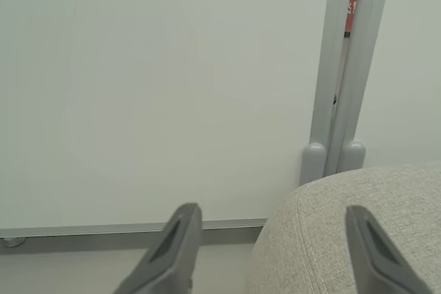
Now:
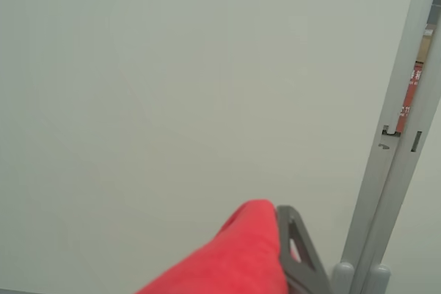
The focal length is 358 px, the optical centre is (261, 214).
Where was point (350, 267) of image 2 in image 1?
[321, 148]
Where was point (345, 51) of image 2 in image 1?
out of view
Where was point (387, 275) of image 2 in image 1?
[362, 151]
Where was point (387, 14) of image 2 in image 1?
out of view
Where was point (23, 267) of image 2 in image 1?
out of view
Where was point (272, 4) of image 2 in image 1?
out of view
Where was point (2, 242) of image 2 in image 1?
out of view
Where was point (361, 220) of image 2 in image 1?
[326, 90]
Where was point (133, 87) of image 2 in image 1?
out of view
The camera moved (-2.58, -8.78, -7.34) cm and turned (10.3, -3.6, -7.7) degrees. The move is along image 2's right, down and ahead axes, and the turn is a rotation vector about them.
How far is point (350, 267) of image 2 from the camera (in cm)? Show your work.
Match in image 1: (321, 148)
Lens distortion: small
Without the rotation = (321, 148) rotated by (-10.3, 3.6, 7.7) degrees = (347, 223)
Parallax in y = 223 - 267 = -44 px
Pixels from centre = 223 - 214 = 9 px
Depth = (focal length · move down - pixels from centre · move ahead) / parallax = (358 · (-8.78) - 9 · (-7.34)) / (-44) = (-3143.24 - (-66.06)) / (-44) = -3077.18 / (-44) = 69.9 cm
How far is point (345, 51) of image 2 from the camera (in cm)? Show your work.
Match in image 1: out of view, so can't triangulate
Estimated depth ≈ 53.1 cm
